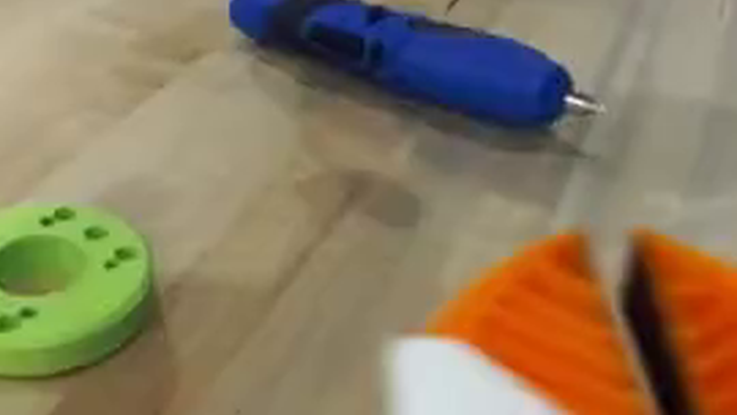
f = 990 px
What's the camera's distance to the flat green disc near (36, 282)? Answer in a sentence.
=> The distance from the camera to the flat green disc near (36, 282) is 407 mm.
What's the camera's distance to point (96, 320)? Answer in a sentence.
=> The distance from the camera to point (96, 320) is 372 mm.
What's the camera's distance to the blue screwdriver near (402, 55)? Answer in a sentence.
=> The distance from the camera to the blue screwdriver near (402, 55) is 545 mm.
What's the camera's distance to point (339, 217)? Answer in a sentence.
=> The distance from the camera to point (339, 217) is 473 mm.
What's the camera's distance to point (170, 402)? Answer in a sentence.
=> The distance from the camera to point (170, 402) is 369 mm.
